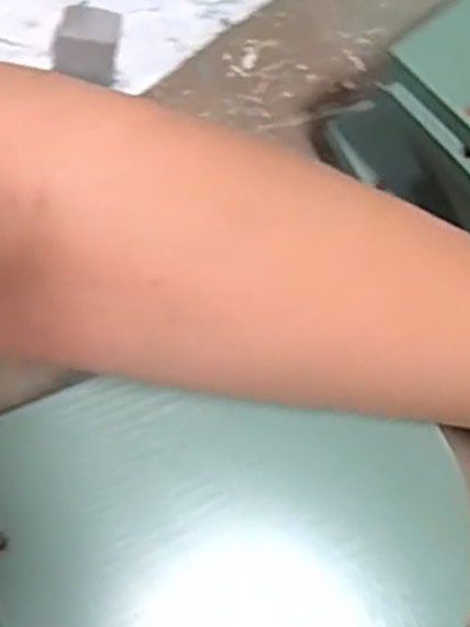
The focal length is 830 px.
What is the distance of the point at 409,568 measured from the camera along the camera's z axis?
31.6 cm

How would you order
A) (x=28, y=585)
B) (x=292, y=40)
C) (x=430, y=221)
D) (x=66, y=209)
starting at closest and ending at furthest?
(x=66, y=209) → (x=430, y=221) → (x=28, y=585) → (x=292, y=40)

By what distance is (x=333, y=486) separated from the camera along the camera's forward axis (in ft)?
1.05

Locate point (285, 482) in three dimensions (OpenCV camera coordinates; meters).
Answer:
(0.017, 0.060, 0.320)

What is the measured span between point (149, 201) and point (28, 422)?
0.16 m

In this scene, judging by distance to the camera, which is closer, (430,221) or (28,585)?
(430,221)

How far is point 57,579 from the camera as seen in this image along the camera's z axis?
30.5cm

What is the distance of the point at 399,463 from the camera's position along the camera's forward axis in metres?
0.32

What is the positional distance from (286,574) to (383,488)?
0.05 meters

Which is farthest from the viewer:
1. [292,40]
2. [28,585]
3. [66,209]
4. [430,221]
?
[292,40]

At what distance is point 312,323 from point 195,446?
0.425 ft

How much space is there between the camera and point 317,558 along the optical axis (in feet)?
1.04

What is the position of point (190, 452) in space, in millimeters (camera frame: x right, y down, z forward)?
(-18, 50, 320)

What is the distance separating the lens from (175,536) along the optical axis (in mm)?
314

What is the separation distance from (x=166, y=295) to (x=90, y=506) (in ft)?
0.49

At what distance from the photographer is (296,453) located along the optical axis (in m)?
0.32

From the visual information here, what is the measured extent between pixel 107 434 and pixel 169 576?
0.176ft

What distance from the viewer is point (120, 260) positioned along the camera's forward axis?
0.592ft

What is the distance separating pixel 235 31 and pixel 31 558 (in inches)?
12.06

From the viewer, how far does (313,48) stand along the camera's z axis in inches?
18.88

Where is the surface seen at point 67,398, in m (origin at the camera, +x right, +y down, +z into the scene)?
(-0.064, 0.032, 0.317)
